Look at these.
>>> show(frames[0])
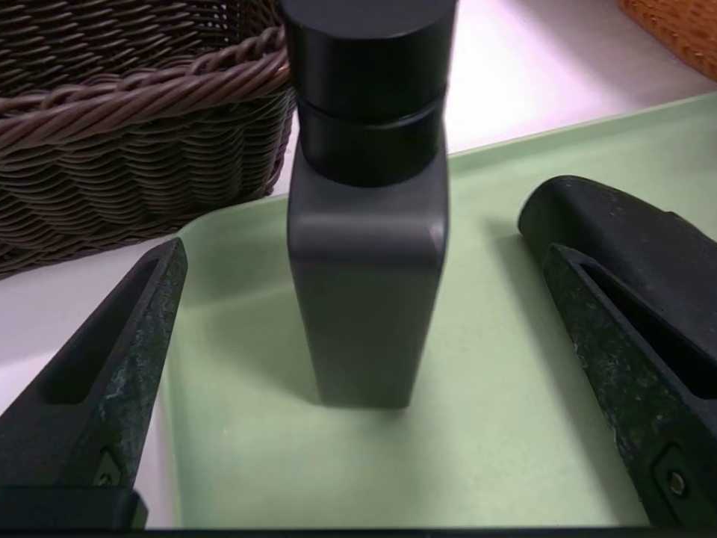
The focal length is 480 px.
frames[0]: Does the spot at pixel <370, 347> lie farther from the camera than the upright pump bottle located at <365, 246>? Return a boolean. true
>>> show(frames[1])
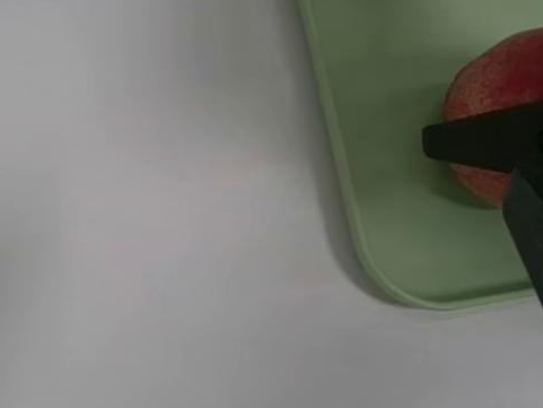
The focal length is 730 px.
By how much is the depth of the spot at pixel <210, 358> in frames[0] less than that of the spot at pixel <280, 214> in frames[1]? 11.3 centimeters
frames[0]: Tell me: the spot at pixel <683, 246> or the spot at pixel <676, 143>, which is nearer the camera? the spot at pixel <683, 246>
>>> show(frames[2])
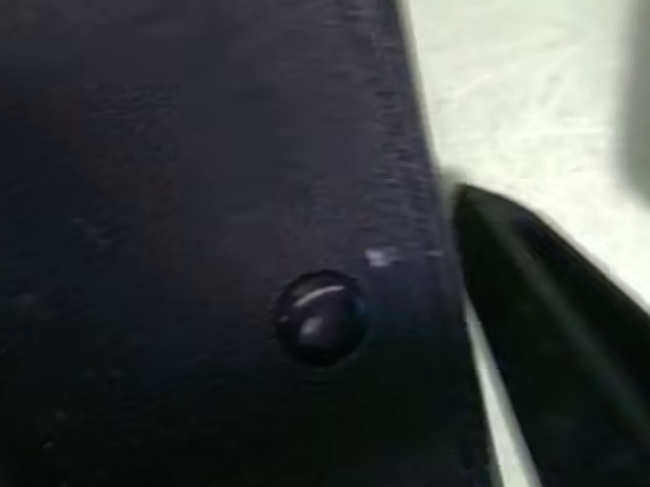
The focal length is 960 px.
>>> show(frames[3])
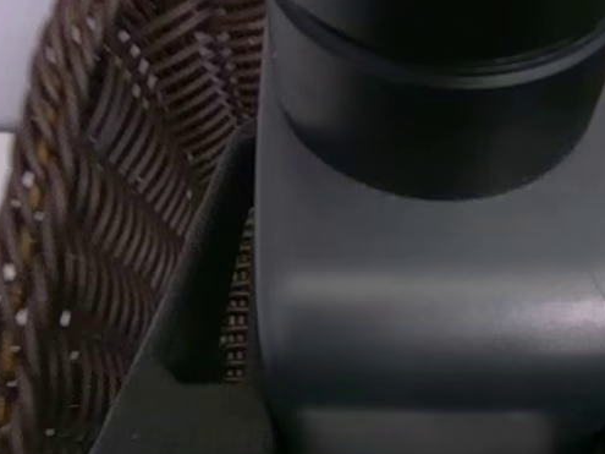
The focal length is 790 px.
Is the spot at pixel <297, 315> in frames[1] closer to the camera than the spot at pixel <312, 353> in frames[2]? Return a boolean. false
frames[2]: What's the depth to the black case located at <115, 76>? 9.3 centimeters
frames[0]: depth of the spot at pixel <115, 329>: 8.6 centimeters
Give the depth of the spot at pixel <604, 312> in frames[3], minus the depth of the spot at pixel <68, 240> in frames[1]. -20.4 centimeters
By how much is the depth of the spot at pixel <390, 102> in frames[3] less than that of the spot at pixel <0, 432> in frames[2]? 2.9 centimeters
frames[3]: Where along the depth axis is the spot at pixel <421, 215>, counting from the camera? 7.5 centimeters
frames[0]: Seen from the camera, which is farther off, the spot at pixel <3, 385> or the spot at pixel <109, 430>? the spot at pixel <3, 385>
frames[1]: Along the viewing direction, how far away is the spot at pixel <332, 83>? 32.6 centimeters
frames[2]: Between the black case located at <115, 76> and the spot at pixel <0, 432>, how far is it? 3.8 centimeters
